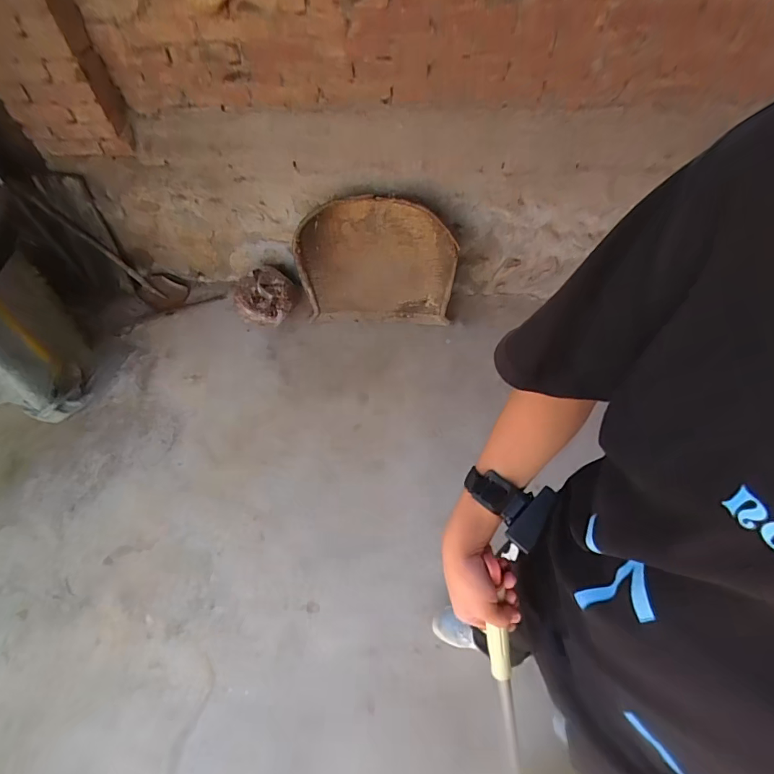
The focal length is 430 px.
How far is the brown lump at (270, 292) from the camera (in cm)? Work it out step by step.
Opposite edges: (242, 277), (288, 316)
Physical size ≈ 24.3 cm
Size in pixels = √((288 - 242)² + (316 - 277)²) = 60 px
Depth = focal length × physical size / size in pixels = 430 × 24.3 / 60 = 174.2 cm
